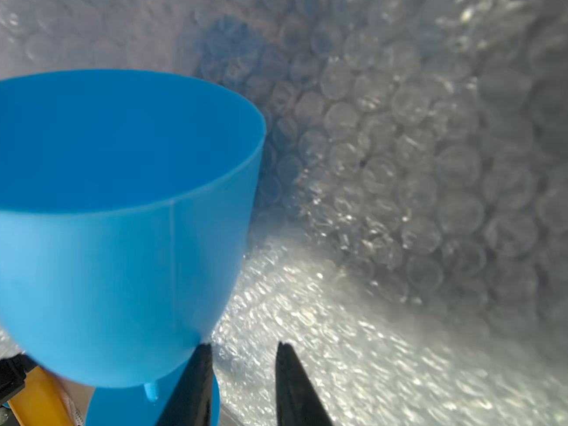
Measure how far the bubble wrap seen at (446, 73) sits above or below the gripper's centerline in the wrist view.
For the arm to point straight at the bubble wrap seen at (446, 73), its up/down shift in the gripper's own frame is 81 millimetres up.

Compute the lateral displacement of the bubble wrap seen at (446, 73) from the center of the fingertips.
The left-right offset of the bubble wrap seen at (446, 73) with respect to the end effector is 48 millimetres right.

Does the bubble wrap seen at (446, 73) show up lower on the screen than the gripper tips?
No.

